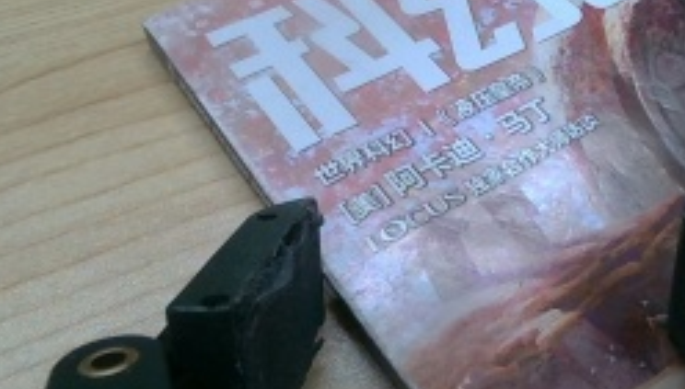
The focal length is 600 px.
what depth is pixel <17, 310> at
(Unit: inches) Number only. 4
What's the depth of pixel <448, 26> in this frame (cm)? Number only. 14
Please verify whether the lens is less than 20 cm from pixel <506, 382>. yes
